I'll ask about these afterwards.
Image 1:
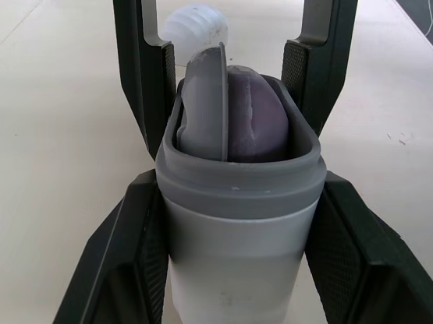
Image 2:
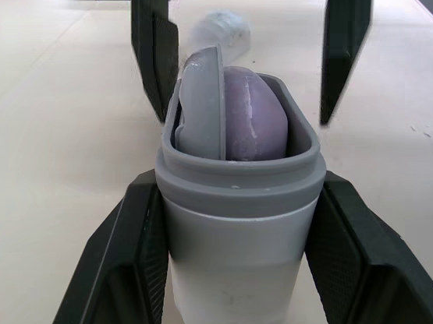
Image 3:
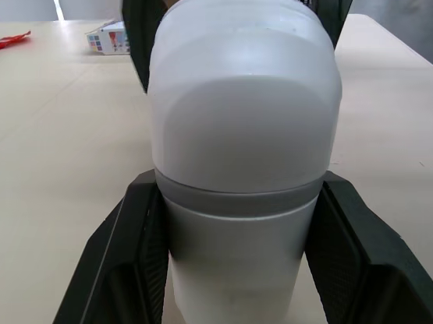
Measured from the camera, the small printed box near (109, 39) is 385 millimetres away.
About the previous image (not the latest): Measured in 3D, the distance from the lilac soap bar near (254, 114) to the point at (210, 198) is 24 millimetres.
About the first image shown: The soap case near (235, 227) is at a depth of 67 millimetres.
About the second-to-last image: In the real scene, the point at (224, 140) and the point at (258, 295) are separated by 45 millimetres, point to point.
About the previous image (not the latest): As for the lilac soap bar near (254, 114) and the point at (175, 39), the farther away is the point at (175, 39).
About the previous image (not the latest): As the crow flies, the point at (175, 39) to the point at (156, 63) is 31 millimetres.
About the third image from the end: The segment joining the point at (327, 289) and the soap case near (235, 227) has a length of 29 millimetres.
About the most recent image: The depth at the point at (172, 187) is 68 millimetres.
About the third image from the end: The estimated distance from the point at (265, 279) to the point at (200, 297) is 19 millimetres.
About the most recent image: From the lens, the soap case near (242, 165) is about 61 millimetres away.
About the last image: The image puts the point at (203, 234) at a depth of 70 millimetres.
